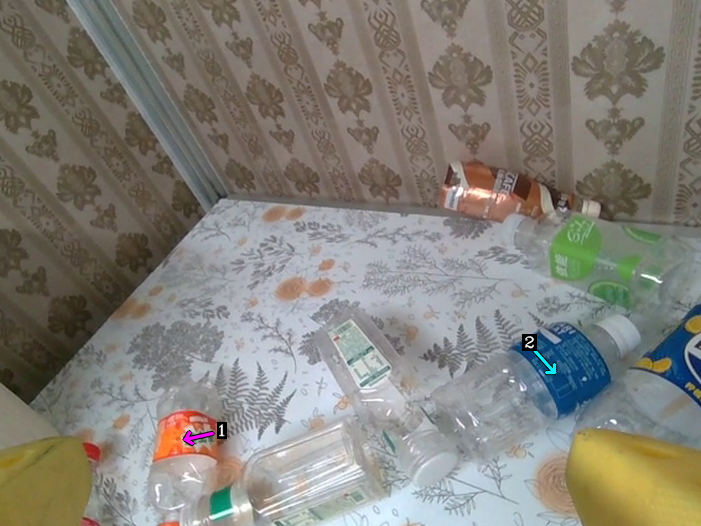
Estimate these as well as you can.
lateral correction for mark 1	left
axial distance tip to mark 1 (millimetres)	263
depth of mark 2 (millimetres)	344
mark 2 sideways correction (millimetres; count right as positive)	167
